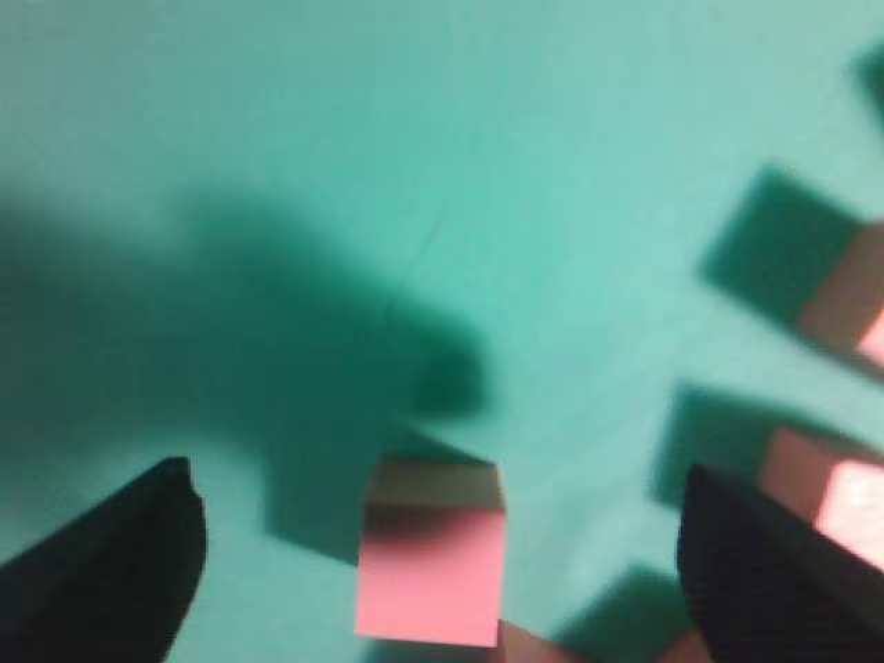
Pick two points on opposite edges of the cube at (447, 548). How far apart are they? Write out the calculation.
Real size ≈ 2.8 cm
Edges: (361, 540), (504, 554)
Size in pixels = √((504 - 361)² + (554 - 540)²) = 144 px
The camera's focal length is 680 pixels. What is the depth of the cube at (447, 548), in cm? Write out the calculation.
Depth = focal length · real size / size in pixels = 680 · 2.8 / 144 = 13.2 cm
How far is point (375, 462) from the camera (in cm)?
17.2
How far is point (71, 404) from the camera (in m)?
0.172
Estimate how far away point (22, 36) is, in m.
0.164
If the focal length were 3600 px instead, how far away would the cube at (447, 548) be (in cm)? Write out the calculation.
Depth = focal length · real size / size in pixels = 3600 · 2.8 / 144 = 70.0 cm
